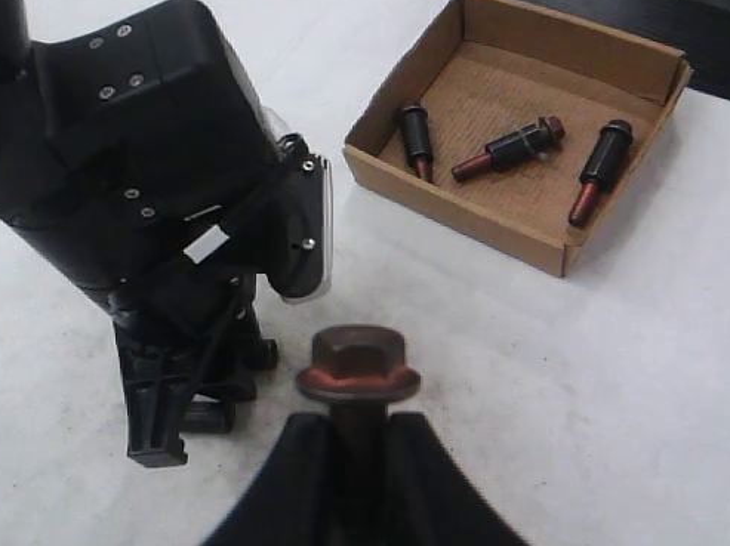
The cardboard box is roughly 0.162 m across.
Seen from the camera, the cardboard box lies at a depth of 0.508 m.
